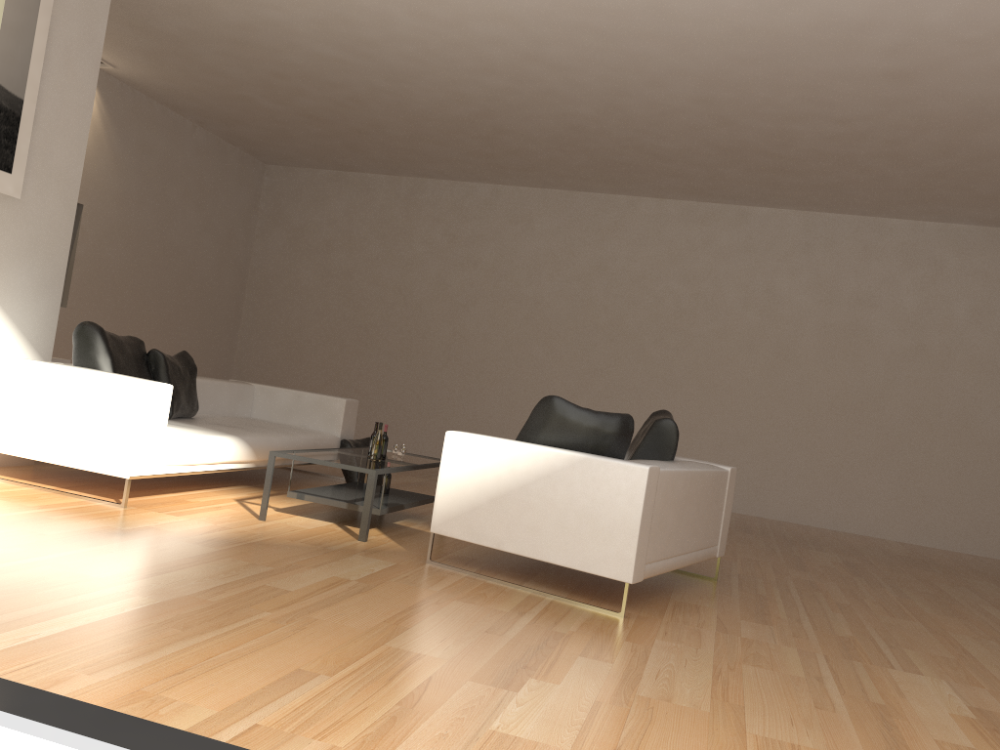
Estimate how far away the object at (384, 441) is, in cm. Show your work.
Edges: (387, 423), (383, 460)
Actual size ~ 24.6 cm
Apparent size = sqrt((387 - 383)**2 + (460 - 423)**2) = 37 px
Focal length ~ 870 px
Distance from the camera = focal length * actual size / apparent size = 870 * 24.6 / 37 = 578.4 cm
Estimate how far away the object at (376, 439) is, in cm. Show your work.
Edges: (379, 422), (373, 461)
Actual size ~ 26.5 cm
Apparent size = sqrt((379 - 373)**2 + (461 - 422)**2) = 39 px
Distance from the camera = focal length * actual size / apparent size = 870 * 26.5 / 39 = 591.2 cm
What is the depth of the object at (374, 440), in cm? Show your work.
Edges: (376, 421), (371, 458)
Actual size ~ 25.3 cm
Apparent size = sqrt((376 - 371)**2 + (458 - 421)**2) = 37 px
Distance from the camera = focal length * actual size / apparent size = 870 * 25.3 / 37 = 594.9 cm
